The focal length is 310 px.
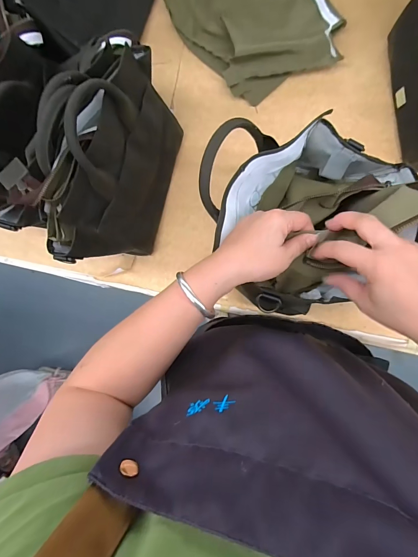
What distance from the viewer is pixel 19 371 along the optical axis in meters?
1.250

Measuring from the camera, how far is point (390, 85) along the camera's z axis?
0.513 metres

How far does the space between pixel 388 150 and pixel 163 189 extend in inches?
15.17

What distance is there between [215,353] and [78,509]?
18.6cm

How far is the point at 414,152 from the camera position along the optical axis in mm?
475

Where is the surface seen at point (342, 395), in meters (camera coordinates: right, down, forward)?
(0.105, 0.092, 0.239)

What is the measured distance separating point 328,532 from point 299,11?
709 millimetres

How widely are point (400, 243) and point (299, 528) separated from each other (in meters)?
0.231

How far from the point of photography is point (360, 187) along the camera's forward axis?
1.159 feet

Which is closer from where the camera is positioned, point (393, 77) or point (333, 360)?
point (333, 360)

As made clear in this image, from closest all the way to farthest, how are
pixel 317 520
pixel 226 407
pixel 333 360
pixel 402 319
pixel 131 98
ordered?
pixel 317 520
pixel 226 407
pixel 402 319
pixel 333 360
pixel 131 98

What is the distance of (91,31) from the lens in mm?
526

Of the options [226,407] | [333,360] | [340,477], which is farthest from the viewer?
[333,360]

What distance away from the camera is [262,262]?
0.295 meters

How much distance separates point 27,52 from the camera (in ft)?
1.419

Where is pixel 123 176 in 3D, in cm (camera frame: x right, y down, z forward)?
(-12.2, -14.5, 43.3)

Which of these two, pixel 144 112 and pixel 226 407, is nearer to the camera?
pixel 226 407

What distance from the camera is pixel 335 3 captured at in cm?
53.8

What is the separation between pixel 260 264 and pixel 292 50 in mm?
442

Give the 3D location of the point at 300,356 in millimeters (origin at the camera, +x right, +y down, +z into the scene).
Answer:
(88, 75, 296)

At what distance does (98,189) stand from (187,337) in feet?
0.757

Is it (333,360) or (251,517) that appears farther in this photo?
(333,360)

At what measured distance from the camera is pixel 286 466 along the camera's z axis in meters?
0.176
